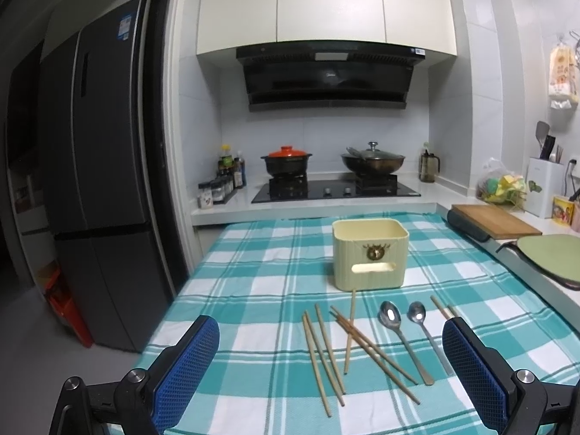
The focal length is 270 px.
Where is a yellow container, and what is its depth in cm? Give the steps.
Position in the image: (370, 250)
Edges: (333, 256), (407, 252)
Apparent size = sqrt((407 - 333)**2 + (256 - 252)**2) = 74 px
True size ~ 16.0 cm
Depth = focal length * true size / apparent size = 270 * 16.0 / 74 = 58.4 cm
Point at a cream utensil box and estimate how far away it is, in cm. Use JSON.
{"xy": [546, 175], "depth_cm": 80.6}
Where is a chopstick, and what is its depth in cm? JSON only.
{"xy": [327, 343], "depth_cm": 43.6}
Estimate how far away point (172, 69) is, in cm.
70.3
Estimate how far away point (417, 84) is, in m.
1.374
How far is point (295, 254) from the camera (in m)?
0.765
